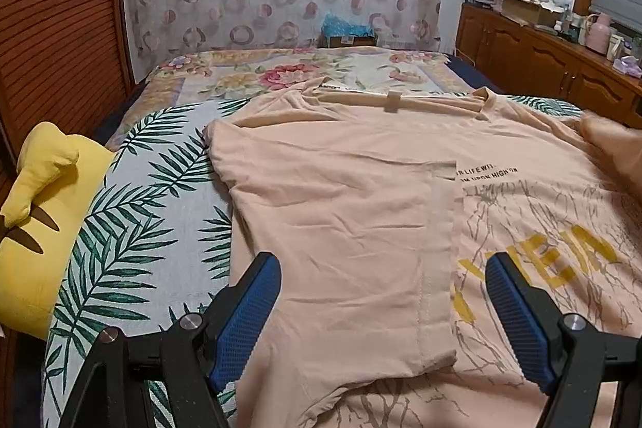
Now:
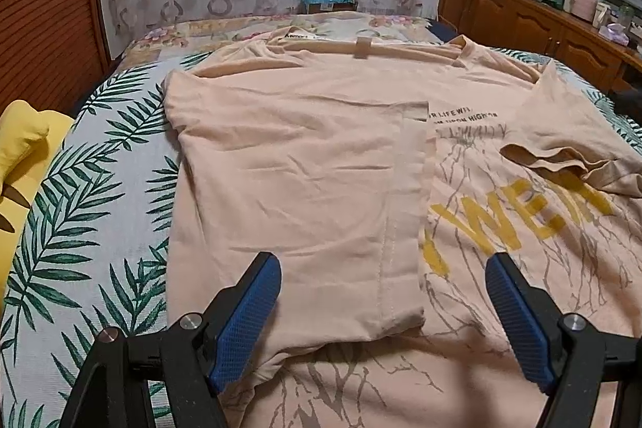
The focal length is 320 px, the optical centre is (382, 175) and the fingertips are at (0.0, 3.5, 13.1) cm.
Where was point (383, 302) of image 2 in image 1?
[422, 346]
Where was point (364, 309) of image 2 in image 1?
[406, 351]
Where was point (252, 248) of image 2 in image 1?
[305, 299]
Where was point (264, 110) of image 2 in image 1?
[306, 167]
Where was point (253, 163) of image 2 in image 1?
[301, 220]
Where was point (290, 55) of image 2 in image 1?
[325, 107]
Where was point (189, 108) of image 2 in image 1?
[234, 161]
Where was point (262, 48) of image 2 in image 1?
[298, 99]
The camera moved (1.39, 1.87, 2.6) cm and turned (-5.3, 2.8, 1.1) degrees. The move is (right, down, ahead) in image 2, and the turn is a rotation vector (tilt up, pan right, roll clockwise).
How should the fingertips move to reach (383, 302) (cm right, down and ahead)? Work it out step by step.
Same point in image 1: (422, 346)
Lens distortion: too large to triangulate
Depth ≈ 12.5 cm
Right of the camera ≈ 0.0 cm
Down from the camera ≈ 5.3 cm
From the fingertips = (right, down, depth) - fingertips = (0.0, 5.3, 12.5) - (0.0, 3.5, 13.1) = (0.0, 1.8, -0.6) cm
Would closing now pinch that exact spot? maybe
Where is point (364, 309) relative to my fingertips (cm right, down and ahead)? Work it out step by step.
Same point in image 1: (406, 351)
Lens distortion: too large to triangulate
Depth ≈ 12.1 cm
Right of the camera ≈ -0.7 cm
Down from the camera ≈ 5.4 cm
From the fingertips = (right, down, depth) - fingertips = (-0.7, 5.4, 12.1) - (0.0, 3.5, 13.1) = (-0.7, 1.9, -1.0) cm
Would closing now pinch that exact spot? maybe
